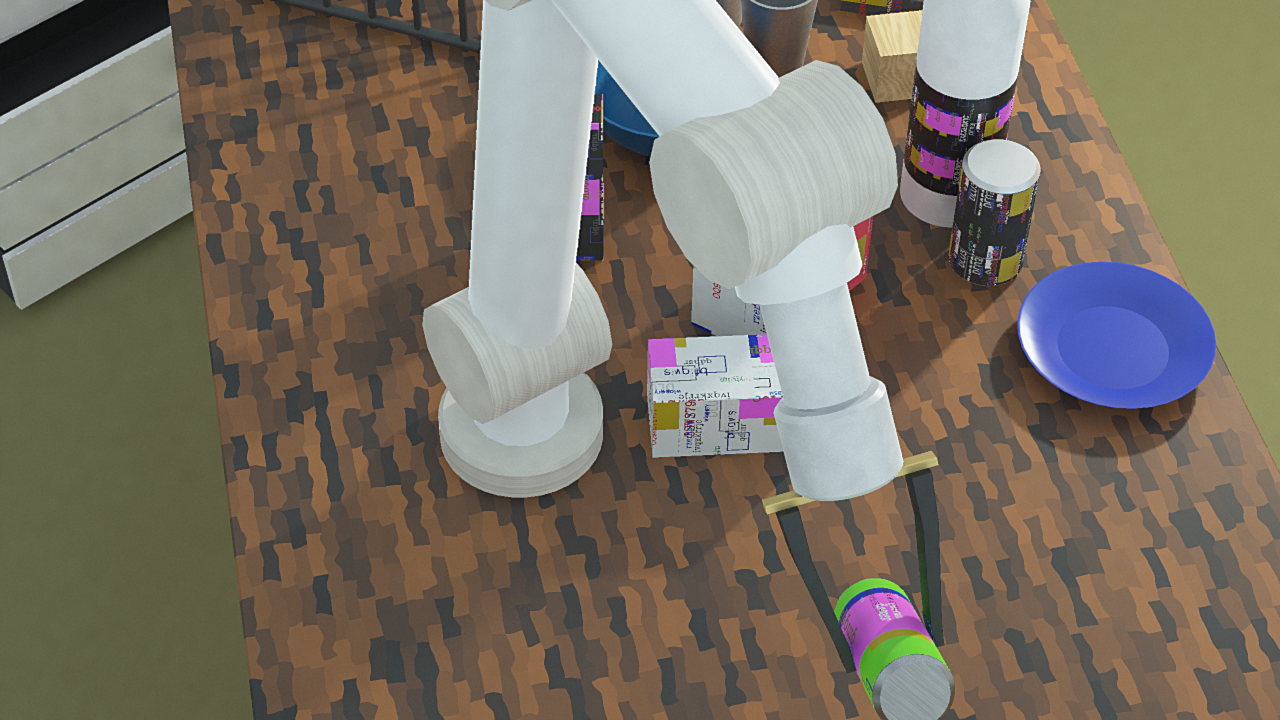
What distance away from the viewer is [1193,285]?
10.518ft

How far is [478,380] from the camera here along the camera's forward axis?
5.934 ft

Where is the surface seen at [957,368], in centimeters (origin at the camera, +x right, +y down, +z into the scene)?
(27.1, 0.7, 200.3)

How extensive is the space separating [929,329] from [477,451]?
41.8 centimetres

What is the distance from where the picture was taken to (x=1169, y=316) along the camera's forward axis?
79.97 inches

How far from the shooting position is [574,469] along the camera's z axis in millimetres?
1903

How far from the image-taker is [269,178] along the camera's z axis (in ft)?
7.05

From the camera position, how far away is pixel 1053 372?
1.98 metres

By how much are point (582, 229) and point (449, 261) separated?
0.410 feet

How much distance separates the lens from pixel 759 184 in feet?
4.50

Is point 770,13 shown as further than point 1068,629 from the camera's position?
Yes

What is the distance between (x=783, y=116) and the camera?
4.566 ft

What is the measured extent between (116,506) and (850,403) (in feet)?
5.54

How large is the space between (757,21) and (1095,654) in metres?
0.69

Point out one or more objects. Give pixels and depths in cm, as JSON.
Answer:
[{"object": "plate", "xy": [1116, 335], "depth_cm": 202.4}, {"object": "cube", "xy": [891, 54], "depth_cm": 218.1}]

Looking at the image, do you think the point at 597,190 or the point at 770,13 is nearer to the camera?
the point at 597,190

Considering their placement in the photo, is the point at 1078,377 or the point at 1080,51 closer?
the point at 1078,377

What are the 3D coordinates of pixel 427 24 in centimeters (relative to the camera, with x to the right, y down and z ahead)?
(-20.7, -32.7, 229.2)
